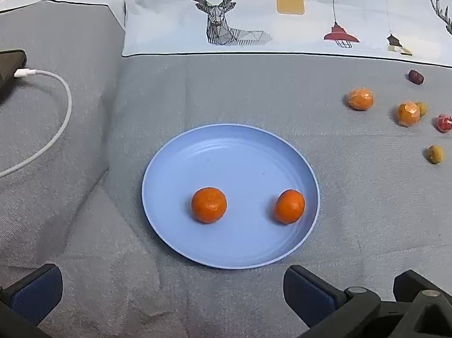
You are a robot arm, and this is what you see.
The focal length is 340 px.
Query: For the yellow-green fruit near (436,155) to end up at the blue plate near (252,165), does it shift right or left?
(A) right
(B) left
Result: B
Query: Horizontally in the photo, is the path from the blue plate near (252,165) to the grey cloth near (395,212) to the right or to the left?
(A) right
(B) left
Result: A
Query: Fingers open to 10 cm. Is the blue plate near (252,165) narrow enough for them?
(A) No
(B) Yes
Result: A
